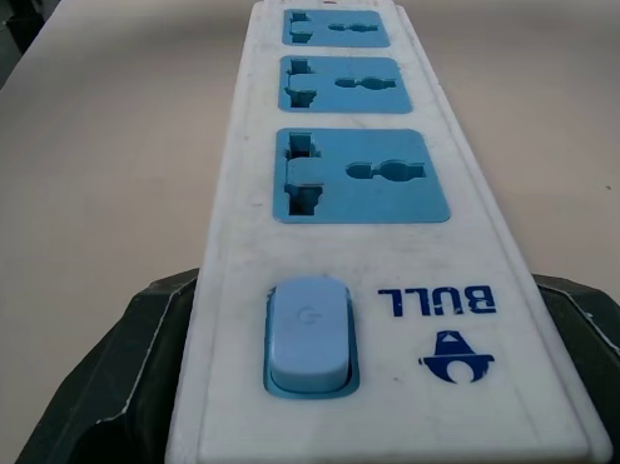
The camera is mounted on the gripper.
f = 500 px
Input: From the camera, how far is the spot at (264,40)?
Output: 0.142 meters
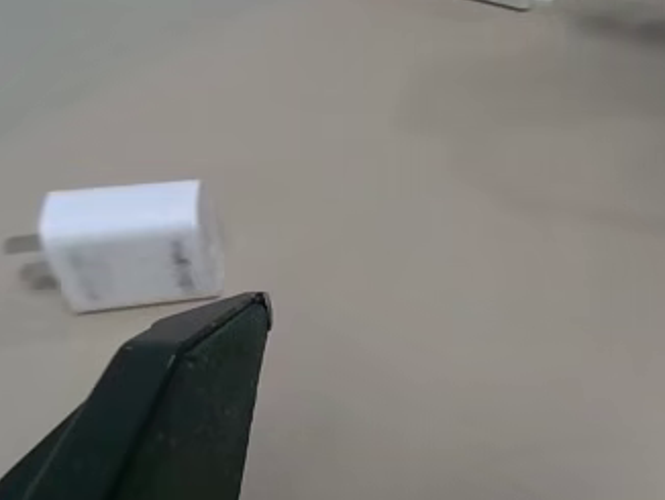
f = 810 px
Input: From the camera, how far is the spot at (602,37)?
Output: 0.358 meters
